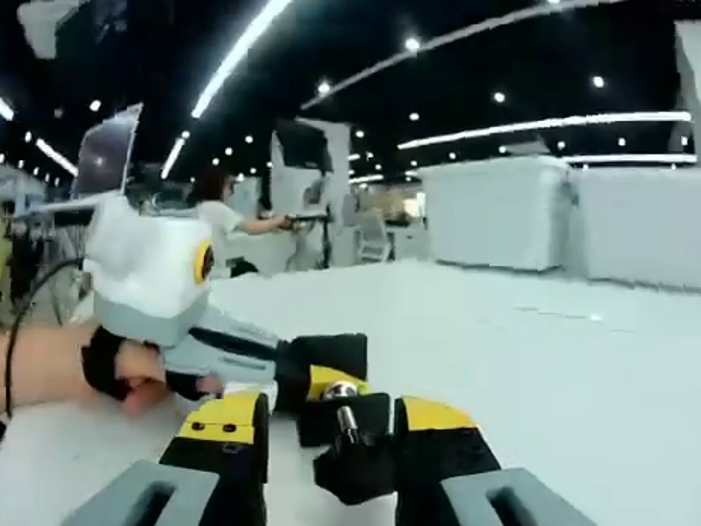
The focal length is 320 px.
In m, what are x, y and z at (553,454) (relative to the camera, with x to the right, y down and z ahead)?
(0.118, 0.112, 0.131)

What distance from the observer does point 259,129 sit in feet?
15.558

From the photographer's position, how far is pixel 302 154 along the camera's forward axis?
1.980m

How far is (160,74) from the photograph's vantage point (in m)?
2.828

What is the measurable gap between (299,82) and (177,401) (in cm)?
443.8

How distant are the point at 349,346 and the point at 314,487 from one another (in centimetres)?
9.6

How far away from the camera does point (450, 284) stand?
0.613 m

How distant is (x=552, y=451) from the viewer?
0.441 ft

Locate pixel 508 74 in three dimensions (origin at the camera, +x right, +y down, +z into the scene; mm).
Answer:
(2177, -2482, 3362)

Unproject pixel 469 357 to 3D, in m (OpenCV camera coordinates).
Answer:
(0.114, 0.092, 0.283)

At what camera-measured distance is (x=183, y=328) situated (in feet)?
0.530

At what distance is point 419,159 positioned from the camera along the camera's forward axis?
4.970 m

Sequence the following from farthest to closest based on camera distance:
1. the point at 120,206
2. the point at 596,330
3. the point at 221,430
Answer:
1. the point at 596,330
2. the point at 120,206
3. the point at 221,430

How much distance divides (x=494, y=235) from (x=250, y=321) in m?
0.638

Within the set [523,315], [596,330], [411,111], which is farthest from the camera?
[411,111]

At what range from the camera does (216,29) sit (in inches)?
90.81

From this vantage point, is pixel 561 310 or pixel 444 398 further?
pixel 561 310

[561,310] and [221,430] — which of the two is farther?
[561,310]

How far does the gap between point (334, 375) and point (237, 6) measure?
10.406 ft

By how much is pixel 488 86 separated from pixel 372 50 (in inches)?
71.44

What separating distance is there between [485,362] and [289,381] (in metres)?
0.189

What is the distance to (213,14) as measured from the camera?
208.1 cm

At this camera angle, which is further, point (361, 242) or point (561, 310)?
point (361, 242)
